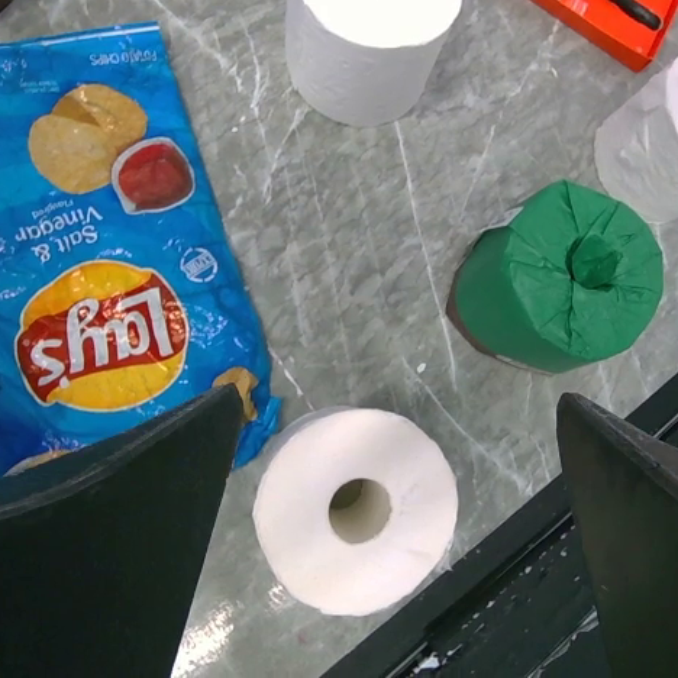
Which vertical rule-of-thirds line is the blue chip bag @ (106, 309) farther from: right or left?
right
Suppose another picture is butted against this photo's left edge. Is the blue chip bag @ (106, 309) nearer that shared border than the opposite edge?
yes
